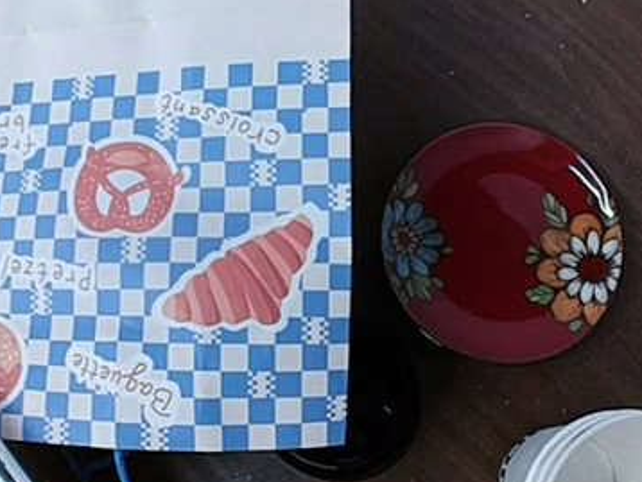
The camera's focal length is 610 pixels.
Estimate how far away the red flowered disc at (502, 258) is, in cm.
39.6
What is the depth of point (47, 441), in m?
0.231
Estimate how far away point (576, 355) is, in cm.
37.3
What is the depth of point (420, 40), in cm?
42.8
